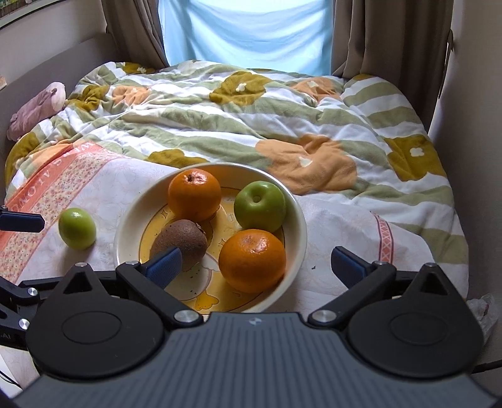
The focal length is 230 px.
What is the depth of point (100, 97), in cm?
93.5
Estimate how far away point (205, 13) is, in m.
1.15
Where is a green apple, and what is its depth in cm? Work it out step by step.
Position in the image: (260, 203)
Edges: (234, 202), (285, 209)
Size in the image = √((285 - 234)² + (209 - 202)²) = 51 px
Physical size ≈ 5.1 cm
Distance = focal length · physical size / size in the image = 230 · 5.1 / 51 = 23.0 cm
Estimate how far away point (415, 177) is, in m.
0.53
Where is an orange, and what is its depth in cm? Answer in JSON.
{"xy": [251, 261], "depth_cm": 18.1}
